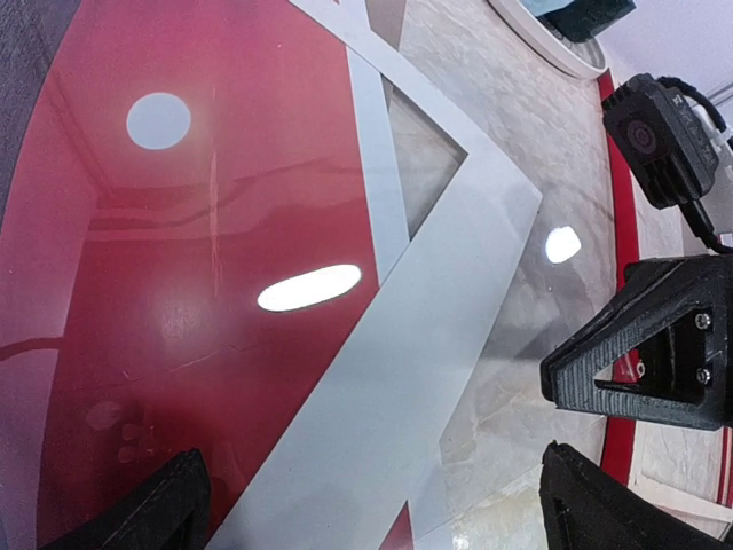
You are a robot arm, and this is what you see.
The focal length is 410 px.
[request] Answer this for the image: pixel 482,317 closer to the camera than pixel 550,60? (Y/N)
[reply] Y
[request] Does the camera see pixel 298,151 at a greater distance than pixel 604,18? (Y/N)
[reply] N
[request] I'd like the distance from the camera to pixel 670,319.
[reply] 11.3cm
